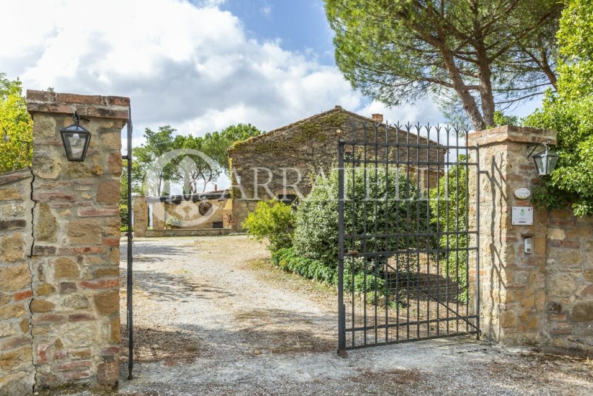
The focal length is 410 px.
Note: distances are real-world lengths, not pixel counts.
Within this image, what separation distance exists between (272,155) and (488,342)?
14682mm

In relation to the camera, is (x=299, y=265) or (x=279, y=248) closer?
(x=299, y=265)

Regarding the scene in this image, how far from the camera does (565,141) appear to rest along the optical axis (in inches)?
175

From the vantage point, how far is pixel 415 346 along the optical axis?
445 centimetres

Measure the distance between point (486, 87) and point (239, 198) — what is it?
11.6 meters

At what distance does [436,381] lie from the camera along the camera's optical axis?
11.7 feet

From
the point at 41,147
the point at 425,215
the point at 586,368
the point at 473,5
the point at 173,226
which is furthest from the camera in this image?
the point at 173,226

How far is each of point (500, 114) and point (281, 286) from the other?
472cm

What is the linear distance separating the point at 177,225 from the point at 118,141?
21448mm

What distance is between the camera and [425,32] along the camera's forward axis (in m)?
10.2

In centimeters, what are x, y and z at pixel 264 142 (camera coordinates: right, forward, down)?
(-143, 1835, -249)

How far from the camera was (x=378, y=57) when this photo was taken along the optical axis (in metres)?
11.1

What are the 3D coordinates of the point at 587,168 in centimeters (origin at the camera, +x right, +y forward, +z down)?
(285, 394, -29)

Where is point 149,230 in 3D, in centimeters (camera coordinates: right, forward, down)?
(-662, 1839, 147)

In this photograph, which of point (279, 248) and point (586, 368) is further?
point (279, 248)

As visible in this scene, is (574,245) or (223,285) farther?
(223,285)

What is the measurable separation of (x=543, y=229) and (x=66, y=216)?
15.3ft

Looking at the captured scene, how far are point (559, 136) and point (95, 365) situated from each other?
5.15m

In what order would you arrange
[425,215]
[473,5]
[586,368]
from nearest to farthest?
[586,368] → [425,215] → [473,5]

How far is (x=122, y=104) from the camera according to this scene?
332cm

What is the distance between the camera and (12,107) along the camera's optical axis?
26.6ft

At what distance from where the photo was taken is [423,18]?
32.8 feet

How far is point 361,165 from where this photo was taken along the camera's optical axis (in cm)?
932
